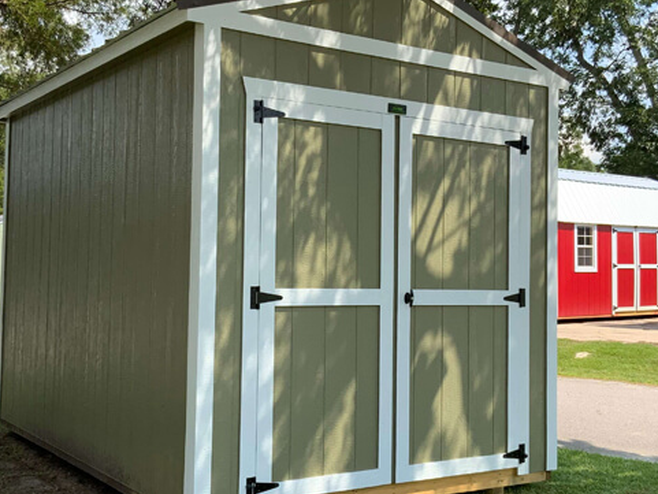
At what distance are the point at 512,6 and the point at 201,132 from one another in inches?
1061

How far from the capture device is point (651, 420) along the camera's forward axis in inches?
306

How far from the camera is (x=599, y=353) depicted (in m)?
12.2

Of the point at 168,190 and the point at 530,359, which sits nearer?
the point at 168,190

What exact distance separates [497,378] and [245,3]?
8.50 ft

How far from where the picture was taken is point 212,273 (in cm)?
426

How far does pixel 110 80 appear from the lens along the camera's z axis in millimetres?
5345

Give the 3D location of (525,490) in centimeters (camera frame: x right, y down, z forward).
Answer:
(121, 150, 547)

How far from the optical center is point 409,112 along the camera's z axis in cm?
496

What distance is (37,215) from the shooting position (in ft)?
21.3

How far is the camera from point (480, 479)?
522 cm

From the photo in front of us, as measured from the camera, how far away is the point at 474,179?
17.1ft

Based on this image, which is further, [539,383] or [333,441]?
[539,383]

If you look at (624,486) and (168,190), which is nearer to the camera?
(168,190)

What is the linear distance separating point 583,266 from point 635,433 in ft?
35.8

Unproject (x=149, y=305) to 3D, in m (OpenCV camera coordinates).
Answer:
(-0.95, 0.31, 4.73)

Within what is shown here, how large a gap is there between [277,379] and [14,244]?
3.46 metres

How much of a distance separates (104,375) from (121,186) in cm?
112

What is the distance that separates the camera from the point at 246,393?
4.35m

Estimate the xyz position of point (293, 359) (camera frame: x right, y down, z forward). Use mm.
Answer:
(-181, 572, 4529)

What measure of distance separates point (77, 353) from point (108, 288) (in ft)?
2.18
